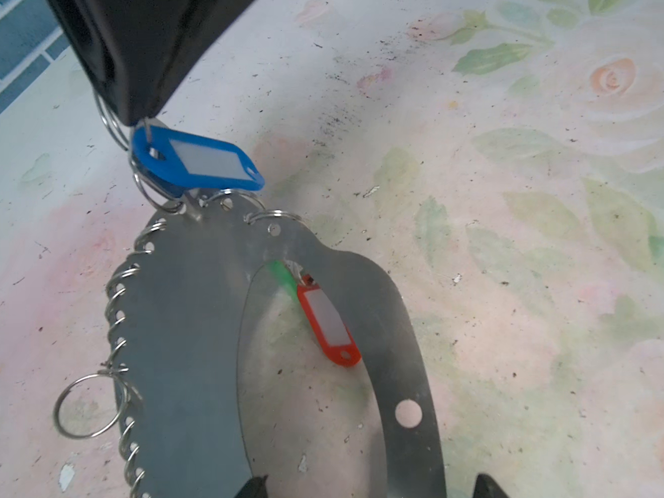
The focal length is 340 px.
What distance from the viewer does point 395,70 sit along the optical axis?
273 millimetres

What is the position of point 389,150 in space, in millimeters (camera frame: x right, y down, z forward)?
(40, -60, 233)

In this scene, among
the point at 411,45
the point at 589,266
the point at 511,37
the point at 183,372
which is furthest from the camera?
the point at 411,45

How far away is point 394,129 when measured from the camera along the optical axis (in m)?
0.242

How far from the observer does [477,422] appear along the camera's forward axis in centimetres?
13.5

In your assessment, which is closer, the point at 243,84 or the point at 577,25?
the point at 577,25

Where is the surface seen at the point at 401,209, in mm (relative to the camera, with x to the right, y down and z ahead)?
(43, -21, 206)

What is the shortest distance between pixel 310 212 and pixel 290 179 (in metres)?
0.035

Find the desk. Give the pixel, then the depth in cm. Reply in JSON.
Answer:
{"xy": [575, 331], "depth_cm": 14.0}

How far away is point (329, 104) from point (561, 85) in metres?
0.160

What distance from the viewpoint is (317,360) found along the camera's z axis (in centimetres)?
17.4

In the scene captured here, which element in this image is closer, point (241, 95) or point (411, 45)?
point (411, 45)

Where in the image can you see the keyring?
(197, 161)

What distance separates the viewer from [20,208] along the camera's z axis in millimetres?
345

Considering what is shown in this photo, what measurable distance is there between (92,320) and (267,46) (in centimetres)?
26.5

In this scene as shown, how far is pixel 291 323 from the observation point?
0.625 ft

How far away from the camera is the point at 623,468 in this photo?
0.111 m

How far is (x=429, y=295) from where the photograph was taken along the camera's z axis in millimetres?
172

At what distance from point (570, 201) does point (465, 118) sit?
8.6cm
